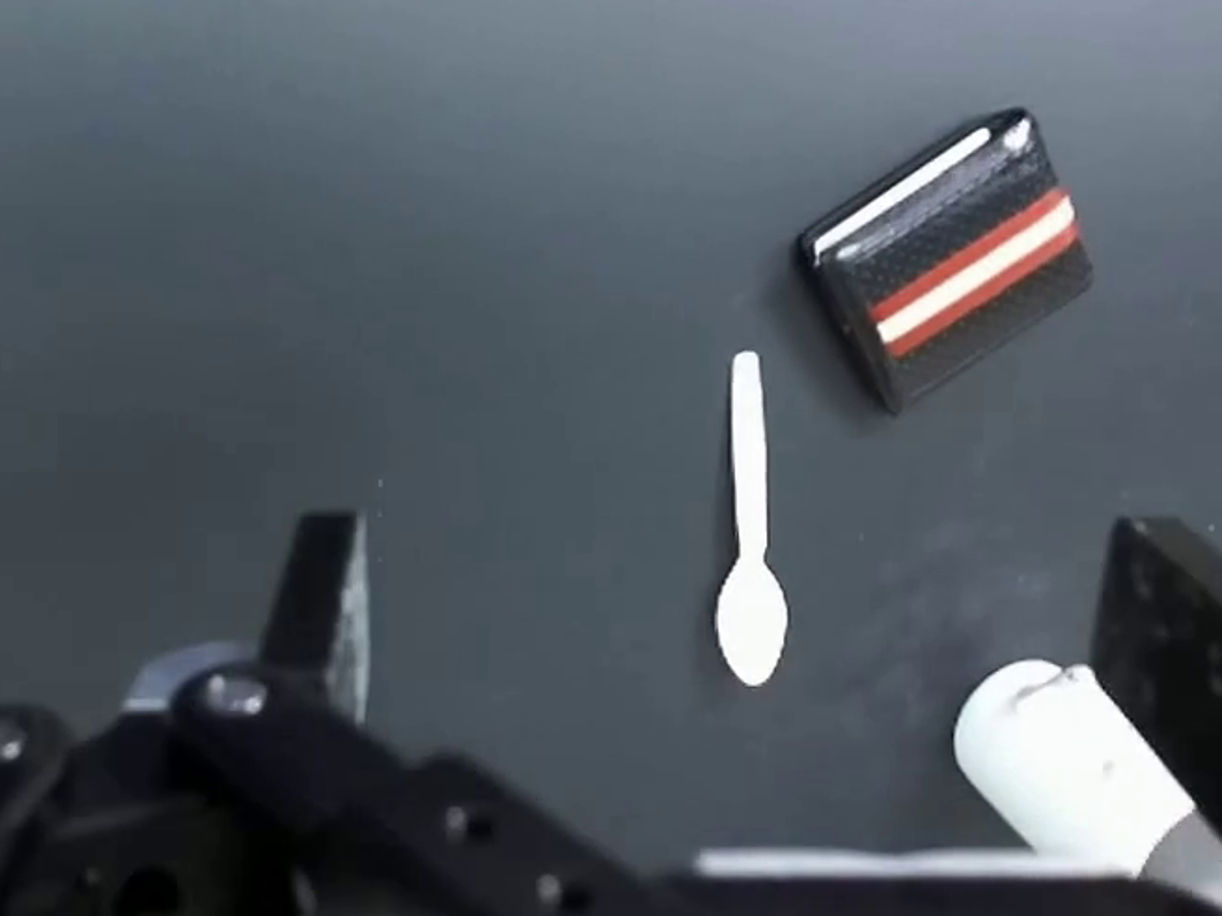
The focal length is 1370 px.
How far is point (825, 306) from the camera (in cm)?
58.0
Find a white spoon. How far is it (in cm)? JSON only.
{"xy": [752, 614], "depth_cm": 60.6}
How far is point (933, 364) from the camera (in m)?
0.582
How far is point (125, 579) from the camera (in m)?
0.534
